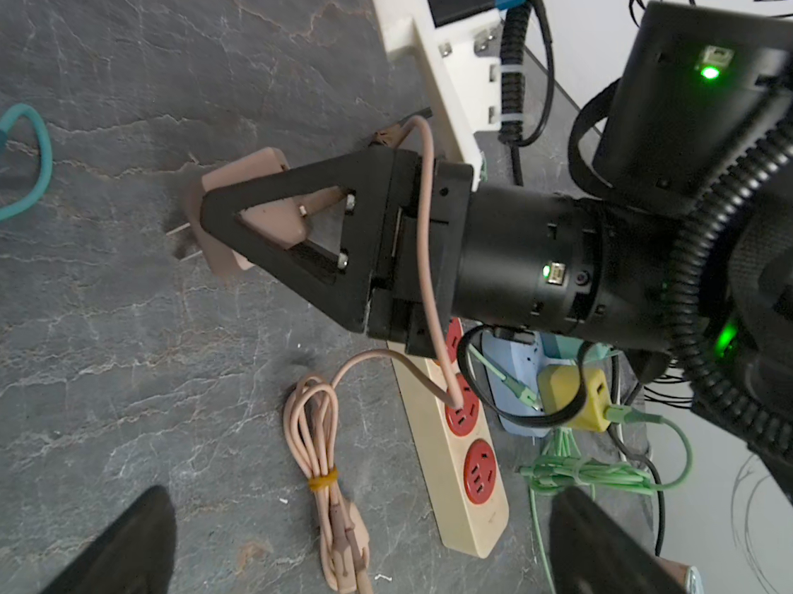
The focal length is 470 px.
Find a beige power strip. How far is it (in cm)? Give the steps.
Position in the image: (451, 435)
Edge pixels: (421, 464), (492, 444)
Apparent size = √((492 - 421)² + (464 - 444)²) = 74 px
Physical size ≈ 5.0 cm
Depth = focal length · physical size / apparent size = 470 · 5.0 / 74 = 31.8 cm
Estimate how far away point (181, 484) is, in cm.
20.5
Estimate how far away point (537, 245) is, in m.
0.168
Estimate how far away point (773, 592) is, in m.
0.575
